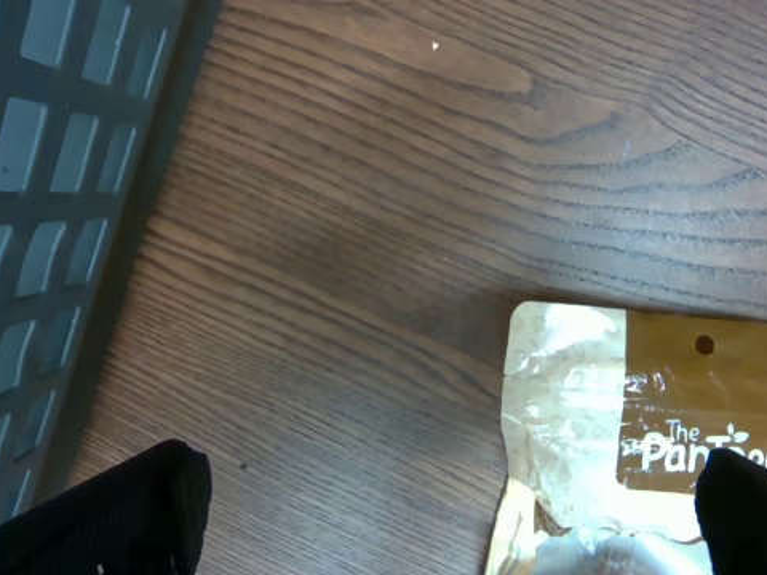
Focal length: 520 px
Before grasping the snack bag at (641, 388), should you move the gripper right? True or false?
True.
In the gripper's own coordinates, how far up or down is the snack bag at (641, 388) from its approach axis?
It's 4.5 cm down in the gripper's frame.
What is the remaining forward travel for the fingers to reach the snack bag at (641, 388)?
Looks like 8.4 cm.
